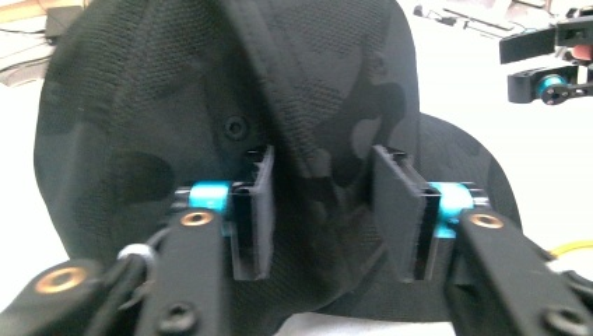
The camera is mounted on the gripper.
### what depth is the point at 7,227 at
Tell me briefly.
It's roughly 15.4 cm from the lens.

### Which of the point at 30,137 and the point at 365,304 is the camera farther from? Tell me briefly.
The point at 30,137 is deeper.

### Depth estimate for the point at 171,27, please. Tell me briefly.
9.1 cm.

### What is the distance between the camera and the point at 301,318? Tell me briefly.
14.2 cm, roughly.

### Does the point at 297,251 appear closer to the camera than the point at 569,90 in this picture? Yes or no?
Yes

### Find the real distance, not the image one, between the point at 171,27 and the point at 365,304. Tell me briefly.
Best guess: 14.0 cm.

